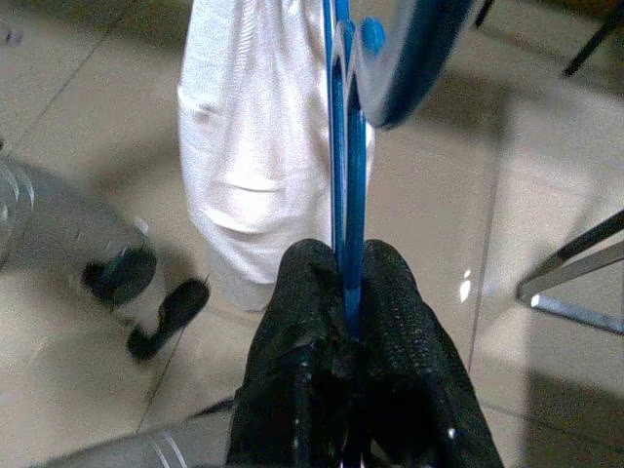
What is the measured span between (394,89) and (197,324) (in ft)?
2.535

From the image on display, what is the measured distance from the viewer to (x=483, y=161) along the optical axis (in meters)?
0.961

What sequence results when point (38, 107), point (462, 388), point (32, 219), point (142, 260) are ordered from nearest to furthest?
point (462, 388) < point (32, 219) < point (142, 260) < point (38, 107)

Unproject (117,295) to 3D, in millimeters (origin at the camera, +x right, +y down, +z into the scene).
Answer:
(-221, 73, 454)

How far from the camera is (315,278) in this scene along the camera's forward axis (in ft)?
0.239

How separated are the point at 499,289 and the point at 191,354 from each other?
0.638 metres

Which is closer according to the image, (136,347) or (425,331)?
(425,331)

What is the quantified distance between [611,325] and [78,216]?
947 millimetres

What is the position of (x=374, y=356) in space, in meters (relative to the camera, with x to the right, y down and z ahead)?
(0.010, 0.019, 0.062)

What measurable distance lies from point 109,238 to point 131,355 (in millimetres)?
406

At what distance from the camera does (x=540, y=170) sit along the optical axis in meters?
0.958

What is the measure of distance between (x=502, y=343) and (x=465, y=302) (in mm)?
103

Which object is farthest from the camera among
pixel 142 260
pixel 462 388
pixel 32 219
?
pixel 142 260

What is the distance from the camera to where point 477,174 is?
946 mm

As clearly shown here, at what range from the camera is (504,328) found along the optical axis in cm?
79.7

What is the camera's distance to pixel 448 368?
0.061 metres

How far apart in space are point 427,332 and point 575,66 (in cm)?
131.8

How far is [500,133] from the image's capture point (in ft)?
3.286

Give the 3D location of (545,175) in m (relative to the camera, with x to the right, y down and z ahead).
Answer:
(0.573, -0.139, 0.953)

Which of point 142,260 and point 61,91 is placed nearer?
point 142,260

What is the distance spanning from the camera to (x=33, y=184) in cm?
30.9

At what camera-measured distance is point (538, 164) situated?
0.966m

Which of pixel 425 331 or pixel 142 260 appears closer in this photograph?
pixel 425 331
